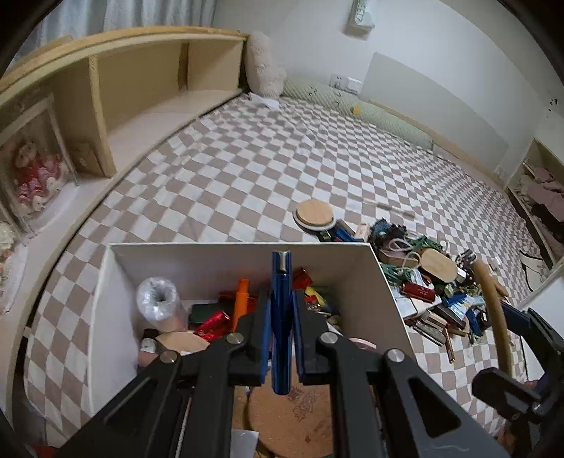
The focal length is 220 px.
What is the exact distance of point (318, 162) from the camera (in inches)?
21.67

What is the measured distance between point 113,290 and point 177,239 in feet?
0.528

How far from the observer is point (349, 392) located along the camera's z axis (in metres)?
0.051

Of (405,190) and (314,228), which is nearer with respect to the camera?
(314,228)

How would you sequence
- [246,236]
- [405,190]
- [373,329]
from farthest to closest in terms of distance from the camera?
[405,190] → [246,236] → [373,329]

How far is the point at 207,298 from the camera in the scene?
0.235 m

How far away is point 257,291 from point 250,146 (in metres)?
0.412

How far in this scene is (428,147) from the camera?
903 millimetres

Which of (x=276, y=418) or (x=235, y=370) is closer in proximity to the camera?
(x=235, y=370)

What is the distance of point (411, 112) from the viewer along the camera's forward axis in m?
0.906

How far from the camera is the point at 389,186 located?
0.564 metres

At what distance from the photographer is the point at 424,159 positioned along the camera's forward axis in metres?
0.813

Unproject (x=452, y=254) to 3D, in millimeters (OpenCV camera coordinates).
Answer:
(449, 31, 436)

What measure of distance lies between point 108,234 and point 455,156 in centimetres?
168.4

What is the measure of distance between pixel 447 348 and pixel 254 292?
1.187 feet

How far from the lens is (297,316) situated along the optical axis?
0.093 m

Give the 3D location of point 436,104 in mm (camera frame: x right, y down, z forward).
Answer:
(895, -791, 804)

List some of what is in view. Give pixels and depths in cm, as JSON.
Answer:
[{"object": "shelf", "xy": [141, 88], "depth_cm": 49.1}]
